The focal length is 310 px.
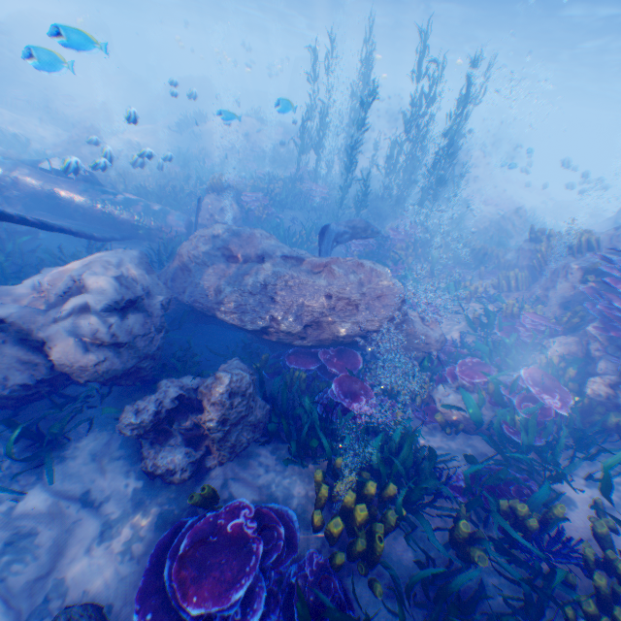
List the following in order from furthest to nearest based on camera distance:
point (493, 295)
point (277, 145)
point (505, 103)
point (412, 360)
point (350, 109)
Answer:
point (505, 103) > point (277, 145) > point (350, 109) > point (493, 295) > point (412, 360)

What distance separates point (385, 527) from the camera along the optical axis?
13.4 ft

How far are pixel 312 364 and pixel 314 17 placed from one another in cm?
4002

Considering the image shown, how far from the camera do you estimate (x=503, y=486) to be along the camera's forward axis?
472 cm

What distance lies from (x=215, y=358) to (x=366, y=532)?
15.2ft

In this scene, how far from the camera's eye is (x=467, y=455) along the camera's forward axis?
16.0ft

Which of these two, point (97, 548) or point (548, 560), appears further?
point (97, 548)

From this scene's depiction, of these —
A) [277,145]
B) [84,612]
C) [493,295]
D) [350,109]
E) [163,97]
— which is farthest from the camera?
[163,97]

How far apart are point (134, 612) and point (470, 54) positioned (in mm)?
48524

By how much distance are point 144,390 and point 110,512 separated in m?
2.05

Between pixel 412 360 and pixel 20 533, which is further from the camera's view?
pixel 412 360

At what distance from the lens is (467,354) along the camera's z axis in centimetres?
784

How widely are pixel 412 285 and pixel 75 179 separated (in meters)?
12.5

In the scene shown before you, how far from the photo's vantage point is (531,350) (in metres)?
7.61

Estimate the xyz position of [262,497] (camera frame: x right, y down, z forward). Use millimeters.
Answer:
(-712, 2768, 4602)

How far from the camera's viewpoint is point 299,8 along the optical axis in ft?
97.7

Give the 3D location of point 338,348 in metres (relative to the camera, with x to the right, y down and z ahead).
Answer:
(0.64, 0.89, 7.22)

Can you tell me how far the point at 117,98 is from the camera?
1438 inches

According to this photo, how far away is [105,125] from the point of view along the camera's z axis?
24.7 metres

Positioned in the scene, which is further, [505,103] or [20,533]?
[505,103]

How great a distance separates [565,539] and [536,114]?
10350cm

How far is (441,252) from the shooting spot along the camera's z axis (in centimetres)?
1237

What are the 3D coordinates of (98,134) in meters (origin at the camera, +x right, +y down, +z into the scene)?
(-12.01, -9.98, 17.59)
